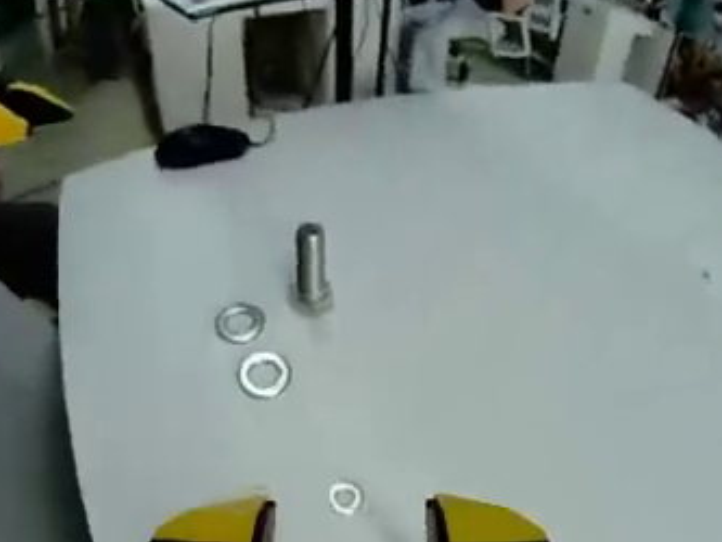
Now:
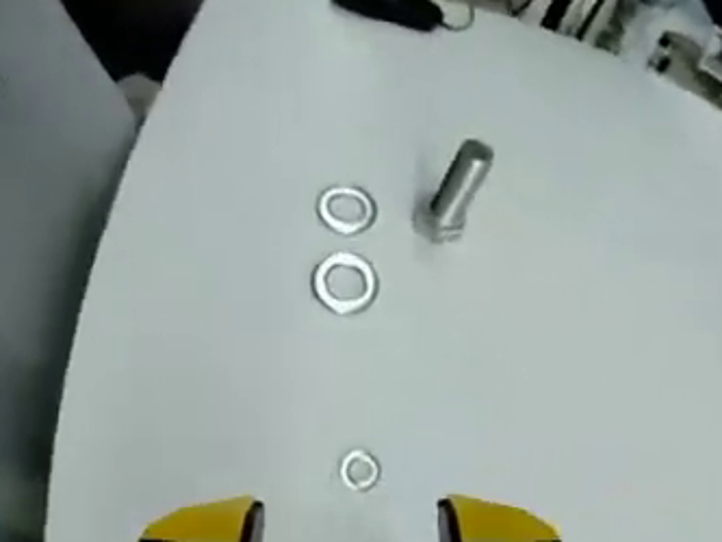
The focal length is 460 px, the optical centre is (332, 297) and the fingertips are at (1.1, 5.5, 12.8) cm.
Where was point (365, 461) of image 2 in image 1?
[348, 489]
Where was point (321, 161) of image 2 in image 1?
[201, 294]
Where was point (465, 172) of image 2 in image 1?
[309, 251]
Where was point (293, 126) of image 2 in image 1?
[172, 280]
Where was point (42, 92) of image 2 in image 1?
out of view
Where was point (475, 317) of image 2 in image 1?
[372, 352]
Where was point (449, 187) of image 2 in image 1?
[305, 269]
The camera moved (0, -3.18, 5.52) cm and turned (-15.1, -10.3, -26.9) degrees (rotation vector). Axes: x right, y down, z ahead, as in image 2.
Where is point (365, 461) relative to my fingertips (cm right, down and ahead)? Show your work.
In image 1: (348, 489)
Lens distortion: small
With the camera's turn undone = (348, 489) rotated by (15.1, 10.3, 26.9) degrees = (369, 369)
Disparity in y = 369 - 461 = -92 px
Pixels from centre = 369 - 297 = 72 px
Depth = (focal length × move down - pixels from centre × move ahead) / disparity = (460 × (-3.18) - 72 × 5.52) / (-92) = (-1462.8 - 397.44) / (-92) = -1860.24 / (-92) = 20.2 cm
Right of the camera ≈ 1.6 cm
Down from the camera ≈ 7.6 cm
From the fingertips = (right, down, depth) - fingertips = (1.6, 7.6, 20.2) - (1.1, 5.5, 12.8) = (0.5, 2.1, 7.4) cm
Between the fingers? no
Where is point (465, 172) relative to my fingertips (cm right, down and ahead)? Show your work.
In image 1: (309, 251)
Lens distortion: too large to triangulate
Estimated depth ≈ 22.4 cm
Right of the camera ≈ 6.9 cm
Down from the camera ≈ -6.5 cm
From the fingertips = (right, down, depth) - fingertips = (6.9, -6.5, 22.4) - (1.1, 5.5, 12.8) = (5.8, -12.0, 9.6) cm
Between the fingers? no
